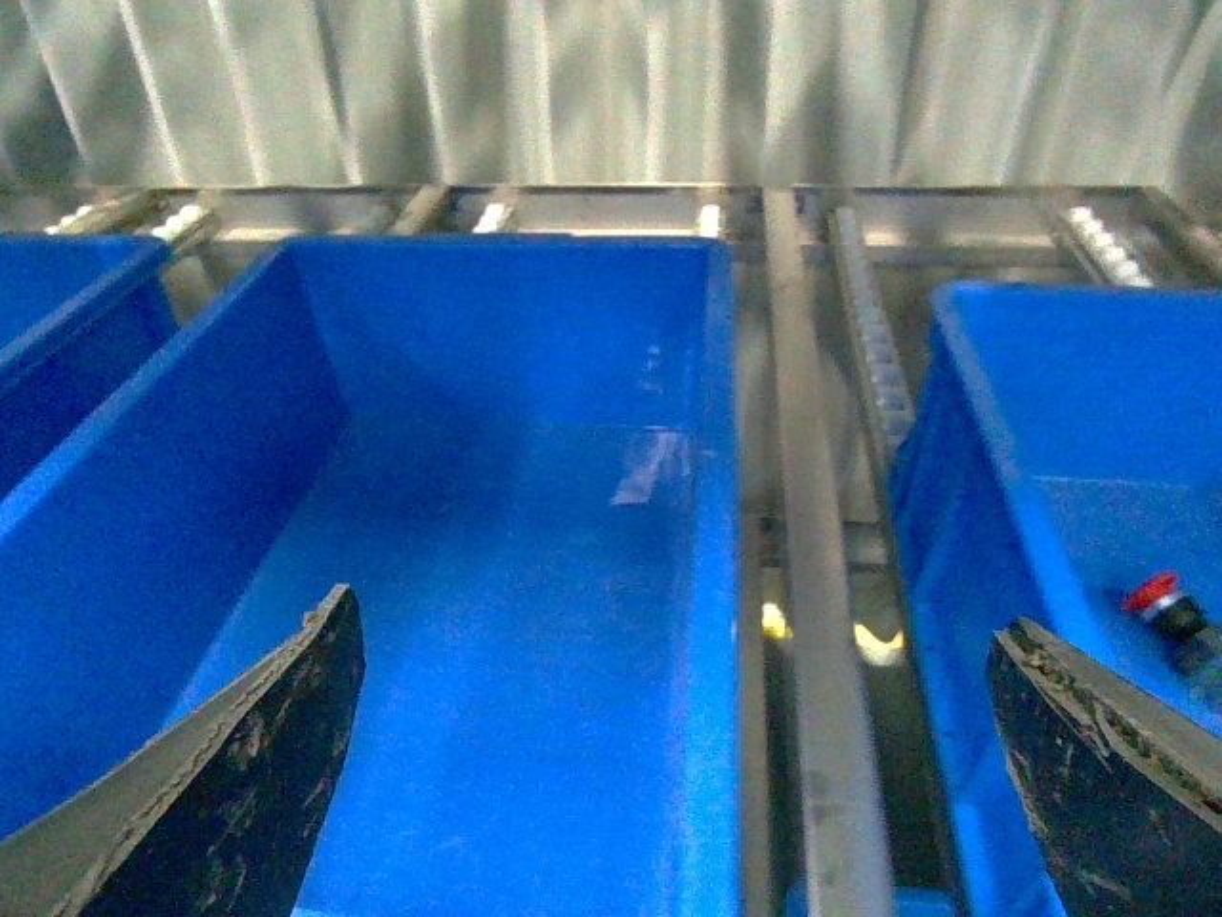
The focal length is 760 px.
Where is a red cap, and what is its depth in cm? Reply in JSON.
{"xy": [1159, 583], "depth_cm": 48.4}
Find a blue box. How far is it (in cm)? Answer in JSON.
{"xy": [478, 430], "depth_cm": 69.3}
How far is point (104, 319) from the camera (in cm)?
61.9
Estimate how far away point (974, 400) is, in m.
0.44
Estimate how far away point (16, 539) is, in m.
0.37
